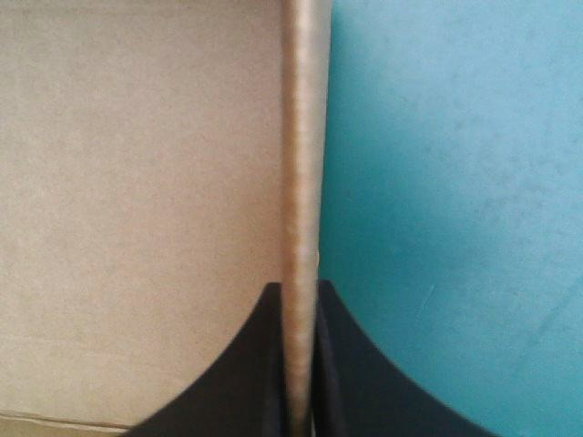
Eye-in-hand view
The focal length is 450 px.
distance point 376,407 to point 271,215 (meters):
0.115
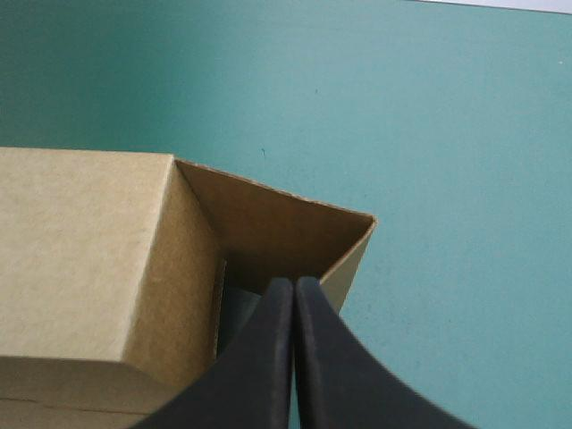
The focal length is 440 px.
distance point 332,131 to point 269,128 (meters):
0.063
